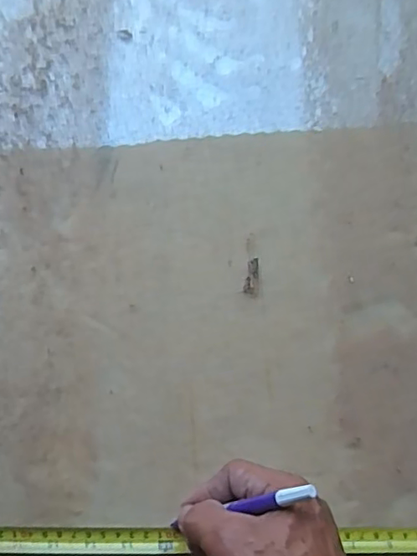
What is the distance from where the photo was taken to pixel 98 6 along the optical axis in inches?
19.64

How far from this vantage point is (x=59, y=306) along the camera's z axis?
0.429m

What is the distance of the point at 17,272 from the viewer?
0.432m

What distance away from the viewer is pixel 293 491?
31.0cm

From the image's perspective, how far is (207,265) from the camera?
0.448 metres

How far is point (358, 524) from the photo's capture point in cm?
39.6

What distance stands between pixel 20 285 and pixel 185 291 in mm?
122

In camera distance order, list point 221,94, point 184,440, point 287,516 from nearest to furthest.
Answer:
1. point 287,516
2. point 184,440
3. point 221,94

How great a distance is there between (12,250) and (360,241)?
0.863 ft

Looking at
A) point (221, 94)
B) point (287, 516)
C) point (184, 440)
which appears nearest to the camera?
point (287, 516)

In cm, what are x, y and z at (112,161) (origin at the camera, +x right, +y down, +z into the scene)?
(-7.4, -8.7, 45.7)

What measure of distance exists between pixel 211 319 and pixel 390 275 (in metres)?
0.140

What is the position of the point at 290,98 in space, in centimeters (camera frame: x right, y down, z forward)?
(6.4, -13.9, 48.5)

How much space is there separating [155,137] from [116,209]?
0.220 feet

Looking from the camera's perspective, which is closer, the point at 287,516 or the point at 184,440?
the point at 287,516

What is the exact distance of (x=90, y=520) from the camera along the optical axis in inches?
15.20

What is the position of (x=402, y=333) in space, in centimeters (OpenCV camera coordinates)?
(14.3, 4.4, 43.9)

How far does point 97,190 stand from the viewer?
17.79 inches

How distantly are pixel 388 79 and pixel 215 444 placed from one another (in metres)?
0.319

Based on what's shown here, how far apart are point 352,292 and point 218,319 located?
10.3cm

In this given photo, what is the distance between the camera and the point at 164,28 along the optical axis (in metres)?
0.498

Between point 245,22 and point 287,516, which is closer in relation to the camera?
point 287,516
